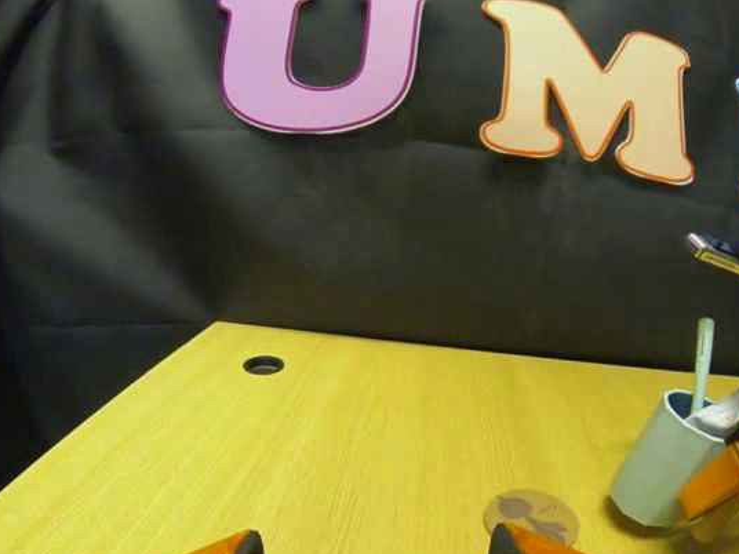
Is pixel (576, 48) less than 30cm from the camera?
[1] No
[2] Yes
1
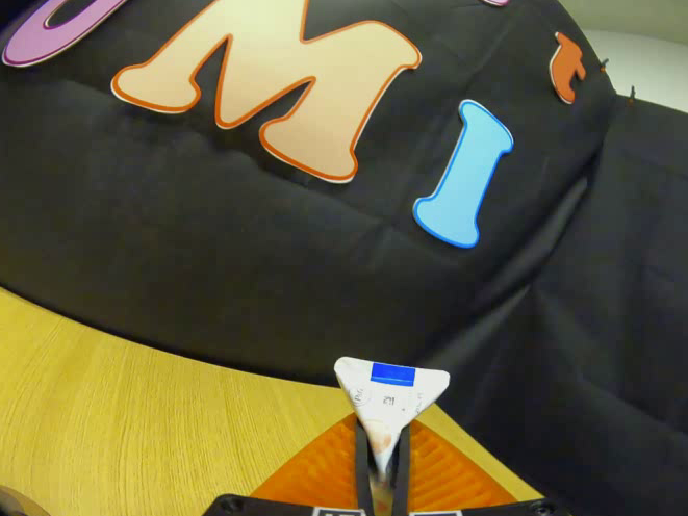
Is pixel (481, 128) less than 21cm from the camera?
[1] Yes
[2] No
2
